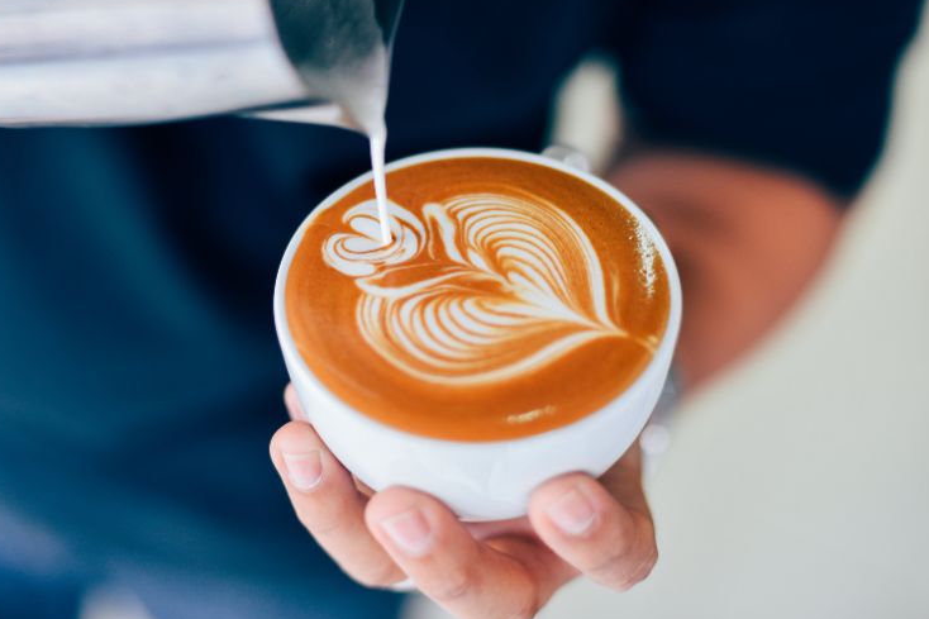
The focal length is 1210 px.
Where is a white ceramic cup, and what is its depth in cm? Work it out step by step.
Location: (498, 460)
Edge pixels: (308, 414), (665, 380)
Size in pixels = √((665 − 308)² + (414 − 380)²) = 359 px
Actual size ≈ 9.0 cm
Depth = focal length × actual size ÷ size in pixels = 1210 × 9.0 ÷ 359 = 30.3 cm
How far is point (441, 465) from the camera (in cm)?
29.6
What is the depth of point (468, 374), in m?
0.31
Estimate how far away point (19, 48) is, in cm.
26.1
